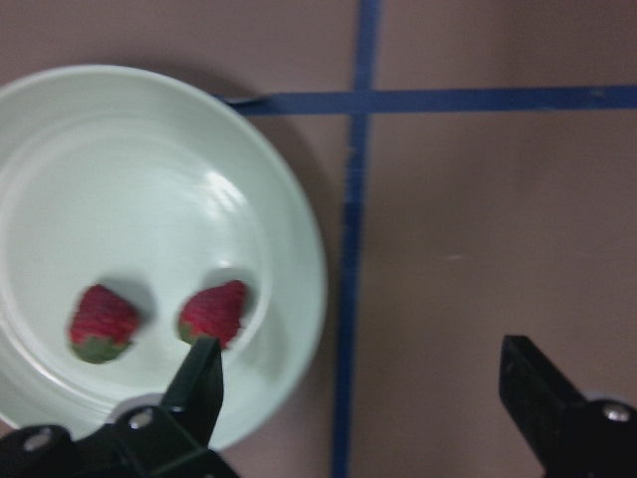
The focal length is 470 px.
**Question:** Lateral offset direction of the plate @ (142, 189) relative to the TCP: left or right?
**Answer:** left

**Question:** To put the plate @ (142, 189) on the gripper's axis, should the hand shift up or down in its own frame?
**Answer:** up

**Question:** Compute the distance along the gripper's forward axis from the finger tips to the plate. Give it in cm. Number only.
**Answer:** 6.8

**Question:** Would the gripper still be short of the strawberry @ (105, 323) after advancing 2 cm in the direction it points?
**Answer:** Yes.

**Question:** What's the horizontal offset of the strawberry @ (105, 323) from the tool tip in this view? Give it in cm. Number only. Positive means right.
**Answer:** -11.4

